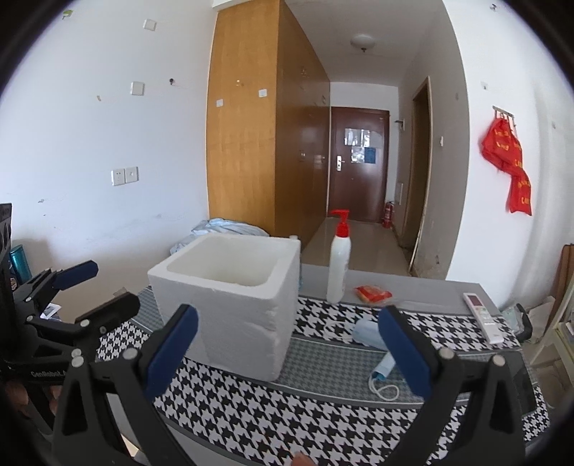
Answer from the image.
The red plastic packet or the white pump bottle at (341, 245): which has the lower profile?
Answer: The red plastic packet
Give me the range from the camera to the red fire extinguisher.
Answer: 135.2 in
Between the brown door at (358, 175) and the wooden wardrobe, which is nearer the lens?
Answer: The wooden wardrobe
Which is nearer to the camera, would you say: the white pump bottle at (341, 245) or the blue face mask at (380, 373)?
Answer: The blue face mask
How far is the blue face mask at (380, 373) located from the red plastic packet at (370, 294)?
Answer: 8.4 in
